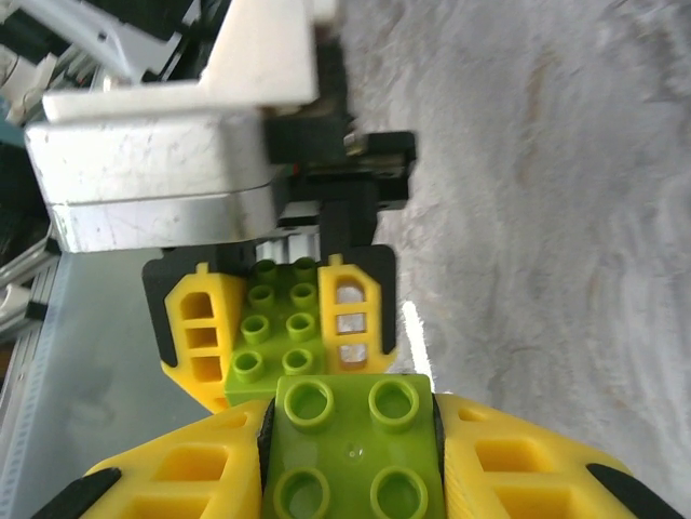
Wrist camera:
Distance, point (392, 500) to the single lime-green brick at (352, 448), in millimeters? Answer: Approximately 11 millimeters.
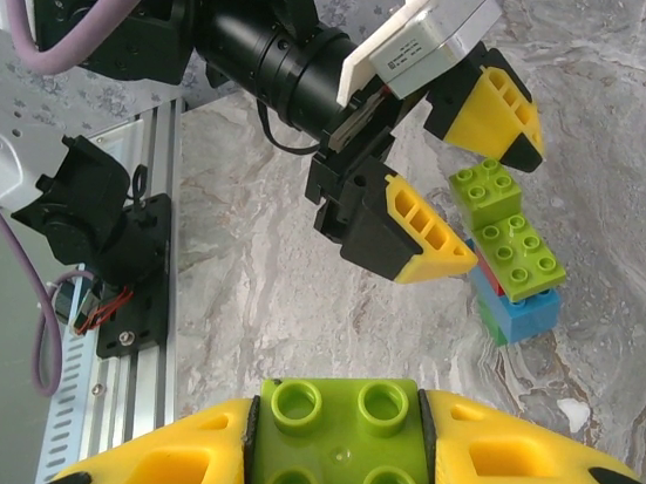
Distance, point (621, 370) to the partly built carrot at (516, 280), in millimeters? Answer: Approximately 130 millimeters.
